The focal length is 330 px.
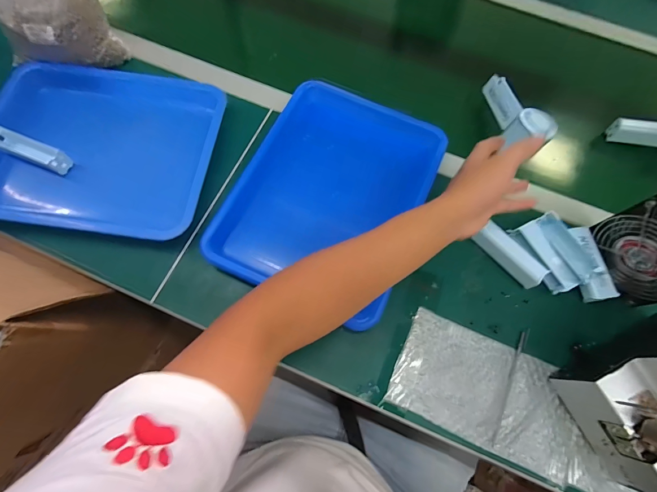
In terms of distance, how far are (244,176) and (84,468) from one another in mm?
361

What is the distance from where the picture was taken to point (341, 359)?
1.345ft

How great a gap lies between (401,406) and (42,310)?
41.1cm

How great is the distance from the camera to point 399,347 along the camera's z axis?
0.418 metres

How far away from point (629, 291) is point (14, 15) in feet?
3.015

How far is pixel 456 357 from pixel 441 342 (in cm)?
2.5

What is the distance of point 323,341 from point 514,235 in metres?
0.310

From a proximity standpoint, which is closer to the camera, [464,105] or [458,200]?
[458,200]

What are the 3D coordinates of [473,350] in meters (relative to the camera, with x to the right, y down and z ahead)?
(0.185, 0.133, 0.417)

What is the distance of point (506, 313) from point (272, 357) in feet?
1.065

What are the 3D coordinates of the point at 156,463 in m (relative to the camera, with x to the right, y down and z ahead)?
(-0.095, 0.120, 0.179)

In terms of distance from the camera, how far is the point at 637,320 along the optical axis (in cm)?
43.5

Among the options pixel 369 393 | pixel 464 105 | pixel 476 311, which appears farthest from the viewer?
pixel 464 105

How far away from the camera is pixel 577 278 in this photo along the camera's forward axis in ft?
1.391

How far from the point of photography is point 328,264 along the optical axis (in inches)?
12.50

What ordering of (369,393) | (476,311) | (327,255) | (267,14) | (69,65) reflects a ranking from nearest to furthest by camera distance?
1. (327,255)
2. (369,393)
3. (476,311)
4. (69,65)
5. (267,14)

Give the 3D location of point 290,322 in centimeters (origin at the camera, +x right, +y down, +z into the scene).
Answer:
(-3.6, 7.1, 30.4)

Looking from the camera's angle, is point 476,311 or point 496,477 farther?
point 496,477

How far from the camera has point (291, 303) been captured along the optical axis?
0.305 metres

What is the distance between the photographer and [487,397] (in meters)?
0.398

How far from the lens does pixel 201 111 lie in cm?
61.7

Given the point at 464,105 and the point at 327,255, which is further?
the point at 464,105

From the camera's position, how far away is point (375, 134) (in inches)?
19.69
